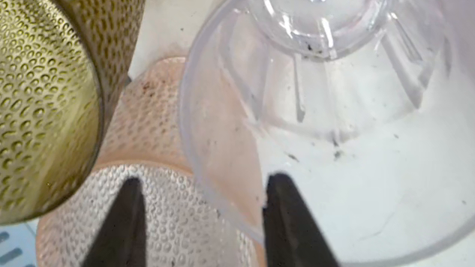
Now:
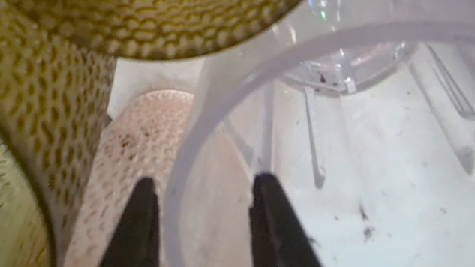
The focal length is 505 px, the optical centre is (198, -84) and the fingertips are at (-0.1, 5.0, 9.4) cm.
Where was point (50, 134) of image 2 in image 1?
[101, 35]
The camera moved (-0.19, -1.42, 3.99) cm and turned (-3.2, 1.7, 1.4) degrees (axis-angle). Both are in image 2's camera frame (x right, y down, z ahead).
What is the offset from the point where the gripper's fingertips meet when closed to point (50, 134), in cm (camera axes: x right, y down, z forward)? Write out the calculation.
In image 1: (101, 35)
Lens distortion: small
Without the rotation = (101, 35) rotated by (3.2, -1.7, -1.4) degrees = (89, 9)
Shift in y = 9 − 134 = -125 px
Pixels from centre = 9 − (-84) = 93 px
Depth = (focal length × move down − pixels from centre × move ahead) / shift = (505 × (-1.42) − 93 × 3.99) / (-125) = (-717.1 − 371.07) / (-125) = -1088.17 / (-125) = 8.7 cm
Right of the camera ≈ -2.5 cm
Down from the camera ≈ 3.5 cm
Offset = (right, down, depth) − fingertips = (-2.5, 3.5, 8.7) − (-0.1, 5.0, 9.4) = (-2.4, -1.5, -0.7) cm
Between the fingers? maybe
